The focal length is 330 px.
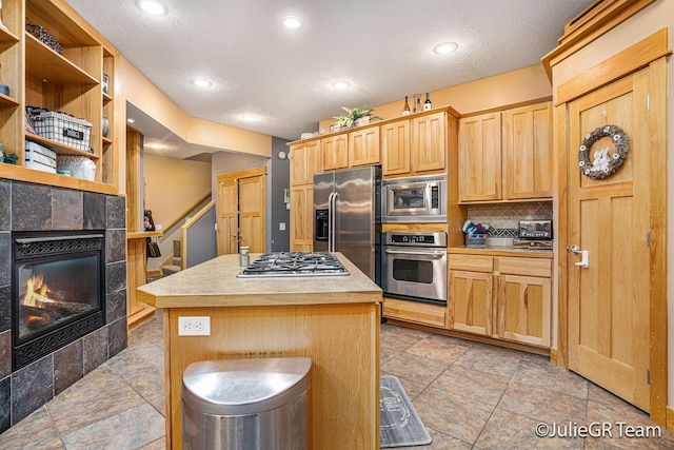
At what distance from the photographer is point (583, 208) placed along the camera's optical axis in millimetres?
2393

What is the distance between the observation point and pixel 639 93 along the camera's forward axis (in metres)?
1.98

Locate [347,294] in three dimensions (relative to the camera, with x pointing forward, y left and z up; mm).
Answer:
(1206, -37, -257)

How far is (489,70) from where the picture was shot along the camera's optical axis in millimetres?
3287

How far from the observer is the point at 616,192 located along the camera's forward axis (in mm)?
2133

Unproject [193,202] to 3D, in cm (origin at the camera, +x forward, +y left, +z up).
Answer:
(776, 342, 53)

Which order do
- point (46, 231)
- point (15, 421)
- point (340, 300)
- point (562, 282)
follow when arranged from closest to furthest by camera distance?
1. point (340, 300)
2. point (15, 421)
3. point (46, 231)
4. point (562, 282)

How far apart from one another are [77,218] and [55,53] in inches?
45.3

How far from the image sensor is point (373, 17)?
245 centimetres

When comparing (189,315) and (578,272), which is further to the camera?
(578,272)

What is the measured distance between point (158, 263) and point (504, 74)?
7.06m

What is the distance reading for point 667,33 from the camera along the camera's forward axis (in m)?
1.82

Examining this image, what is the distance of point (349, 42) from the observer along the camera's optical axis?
9.16 feet

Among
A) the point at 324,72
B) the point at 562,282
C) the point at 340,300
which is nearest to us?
the point at 340,300

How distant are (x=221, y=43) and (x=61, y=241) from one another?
199 cm

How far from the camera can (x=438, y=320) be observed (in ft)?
10.8

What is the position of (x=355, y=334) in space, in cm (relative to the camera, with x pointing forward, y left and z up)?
(128, -7, -43)

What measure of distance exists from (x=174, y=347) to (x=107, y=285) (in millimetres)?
1991

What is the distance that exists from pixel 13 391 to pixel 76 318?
631 millimetres

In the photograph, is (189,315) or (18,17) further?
(18,17)

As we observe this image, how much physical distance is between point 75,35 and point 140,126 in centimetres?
144

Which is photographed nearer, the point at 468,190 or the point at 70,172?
the point at 70,172

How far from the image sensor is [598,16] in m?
2.15
